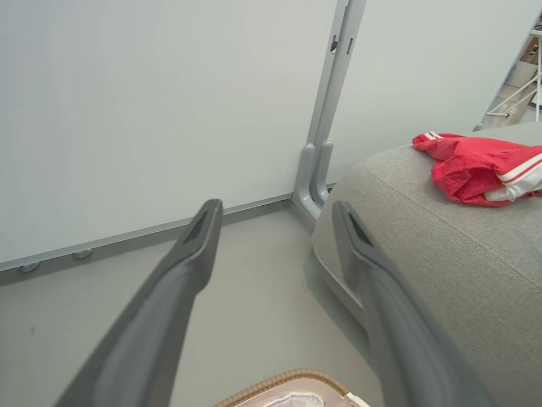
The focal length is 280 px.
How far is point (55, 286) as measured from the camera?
22.96 inches

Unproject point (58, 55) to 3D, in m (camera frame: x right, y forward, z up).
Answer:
(-0.332, 0.414, 0.232)

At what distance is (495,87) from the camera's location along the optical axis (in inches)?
43.89

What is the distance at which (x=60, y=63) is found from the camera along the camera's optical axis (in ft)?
1.38

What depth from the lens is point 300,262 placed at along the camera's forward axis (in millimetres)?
753

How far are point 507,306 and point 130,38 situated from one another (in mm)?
674

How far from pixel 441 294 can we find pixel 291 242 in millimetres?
474

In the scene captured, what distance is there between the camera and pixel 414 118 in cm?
96.2

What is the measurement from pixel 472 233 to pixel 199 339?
515 mm

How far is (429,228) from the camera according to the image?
39.8 centimetres

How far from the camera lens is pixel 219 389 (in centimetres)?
47.1

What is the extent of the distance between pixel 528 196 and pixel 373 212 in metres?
0.23

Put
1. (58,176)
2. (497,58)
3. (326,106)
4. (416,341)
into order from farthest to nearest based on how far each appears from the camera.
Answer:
(497,58) → (326,106) → (58,176) → (416,341)

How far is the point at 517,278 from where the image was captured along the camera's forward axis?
320mm

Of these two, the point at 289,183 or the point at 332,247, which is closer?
the point at 332,247

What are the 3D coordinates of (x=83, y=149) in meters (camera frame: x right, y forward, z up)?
(-0.353, 0.505, 0.103)

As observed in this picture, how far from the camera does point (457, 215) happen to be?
0.39 metres

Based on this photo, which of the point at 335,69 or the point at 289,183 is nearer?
the point at 335,69

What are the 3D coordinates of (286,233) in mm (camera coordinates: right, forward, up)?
(49, 843, -90)

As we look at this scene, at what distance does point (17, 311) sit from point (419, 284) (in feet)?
2.50

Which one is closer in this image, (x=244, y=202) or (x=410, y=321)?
(x=410, y=321)

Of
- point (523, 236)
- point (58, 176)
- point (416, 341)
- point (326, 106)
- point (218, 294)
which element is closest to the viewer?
point (416, 341)

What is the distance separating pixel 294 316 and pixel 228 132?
0.45 m
